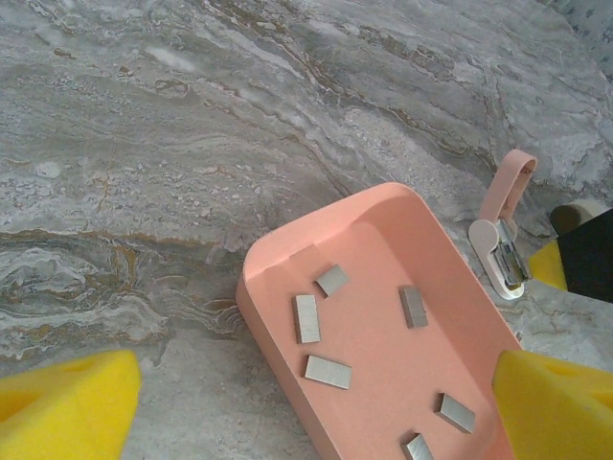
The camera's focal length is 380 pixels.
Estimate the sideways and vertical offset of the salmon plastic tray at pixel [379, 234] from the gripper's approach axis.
Shift 45mm right and 45mm down.
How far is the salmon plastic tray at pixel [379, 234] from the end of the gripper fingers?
I estimate 181mm.
